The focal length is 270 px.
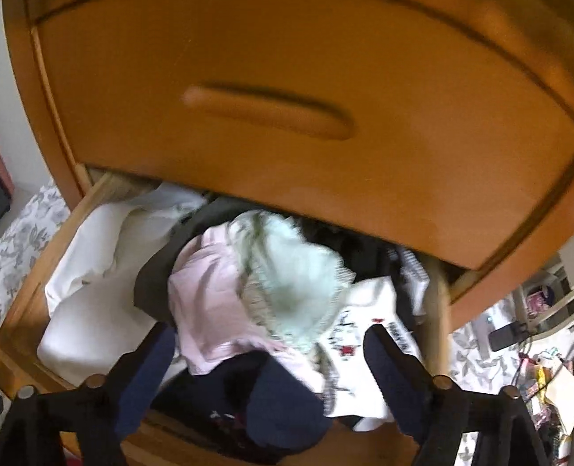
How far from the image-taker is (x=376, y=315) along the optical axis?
0.670 ft

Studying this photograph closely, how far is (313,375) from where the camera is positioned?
0.554 ft

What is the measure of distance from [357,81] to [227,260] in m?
0.14

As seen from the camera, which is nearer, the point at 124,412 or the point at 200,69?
the point at 124,412

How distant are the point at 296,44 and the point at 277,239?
0.12 metres

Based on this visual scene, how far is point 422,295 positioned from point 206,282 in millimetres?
181

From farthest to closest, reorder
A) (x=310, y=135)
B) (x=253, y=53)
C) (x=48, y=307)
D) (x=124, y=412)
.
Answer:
(x=48, y=307) → (x=310, y=135) → (x=253, y=53) → (x=124, y=412)

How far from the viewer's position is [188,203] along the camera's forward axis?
9.77 inches

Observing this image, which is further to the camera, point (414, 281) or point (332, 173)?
point (414, 281)

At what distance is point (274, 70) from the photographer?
4.66 inches

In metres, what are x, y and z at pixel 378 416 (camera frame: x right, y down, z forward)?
(0.078, 0.146, 0.176)

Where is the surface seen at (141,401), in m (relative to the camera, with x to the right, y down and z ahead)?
(-0.047, 0.055, 0.068)

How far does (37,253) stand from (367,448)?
2.157 feet

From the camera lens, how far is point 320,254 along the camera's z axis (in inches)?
7.35

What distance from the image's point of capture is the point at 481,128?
109mm

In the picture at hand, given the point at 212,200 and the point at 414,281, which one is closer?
the point at 414,281

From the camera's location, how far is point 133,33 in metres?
0.10

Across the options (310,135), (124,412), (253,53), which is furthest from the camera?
(310,135)

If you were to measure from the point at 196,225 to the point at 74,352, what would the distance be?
147 mm

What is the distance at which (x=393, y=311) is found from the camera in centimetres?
21.2

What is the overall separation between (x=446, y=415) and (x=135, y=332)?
0.19m

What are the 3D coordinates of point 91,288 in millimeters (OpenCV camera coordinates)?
(-155, 42, 173)

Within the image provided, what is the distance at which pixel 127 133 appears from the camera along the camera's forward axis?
0.537 feet
